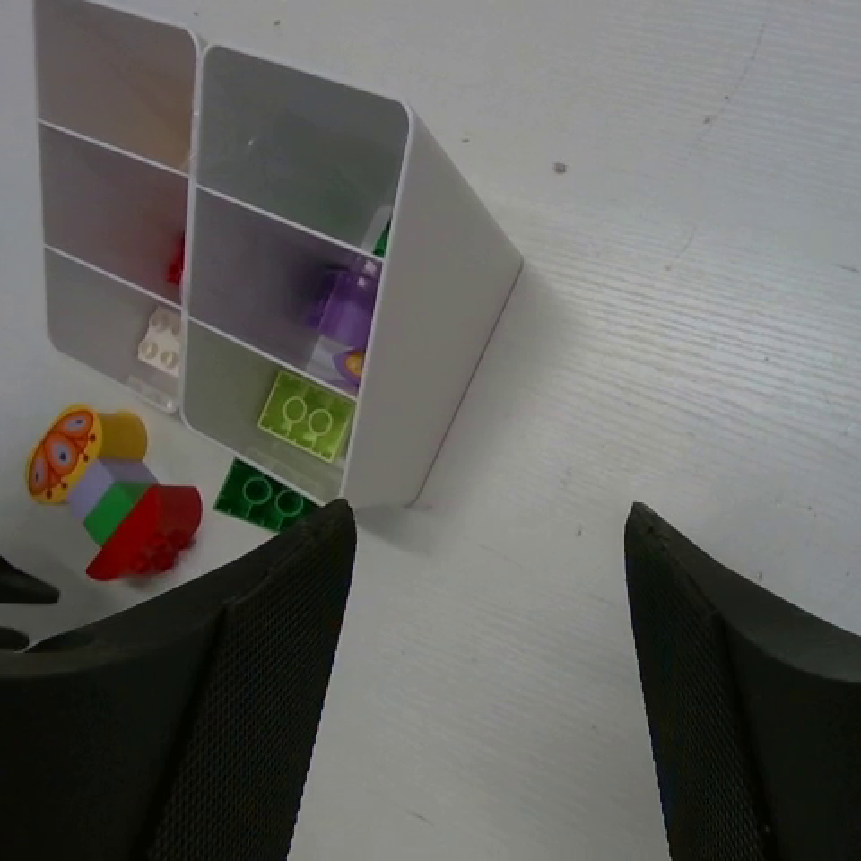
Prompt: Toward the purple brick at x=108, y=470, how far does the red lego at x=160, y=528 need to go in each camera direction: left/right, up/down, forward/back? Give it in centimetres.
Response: 3.3 to the left; 3.0 up; 0.9 forward

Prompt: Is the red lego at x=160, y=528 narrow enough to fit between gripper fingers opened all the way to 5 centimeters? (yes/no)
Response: yes

